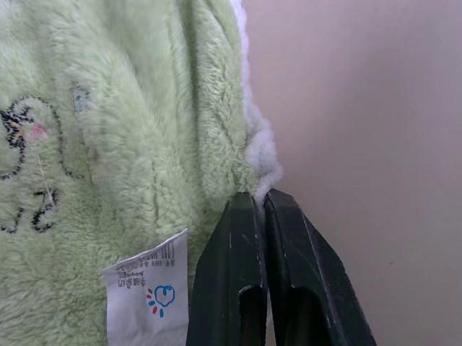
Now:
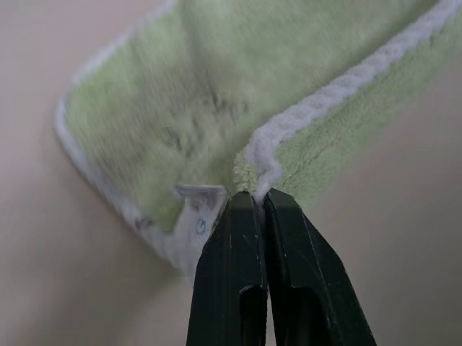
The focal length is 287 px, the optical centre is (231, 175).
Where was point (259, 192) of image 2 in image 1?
moved
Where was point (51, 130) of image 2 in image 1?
out of view
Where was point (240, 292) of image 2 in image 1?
on the gripper
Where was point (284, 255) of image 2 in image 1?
on the gripper
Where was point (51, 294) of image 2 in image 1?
out of view
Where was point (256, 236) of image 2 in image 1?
on the gripper
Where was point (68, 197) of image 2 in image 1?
out of view
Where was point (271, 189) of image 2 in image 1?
on the gripper
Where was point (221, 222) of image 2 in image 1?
on the gripper
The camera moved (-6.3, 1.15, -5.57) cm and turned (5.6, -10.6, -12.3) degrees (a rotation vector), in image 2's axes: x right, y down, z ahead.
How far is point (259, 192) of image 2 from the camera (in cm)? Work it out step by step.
In image 1: it moved, so can't triangulate
Depth: about 8.8 cm
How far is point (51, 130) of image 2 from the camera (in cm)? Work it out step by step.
In image 1: out of view, so can't triangulate
Depth: about 17.3 cm
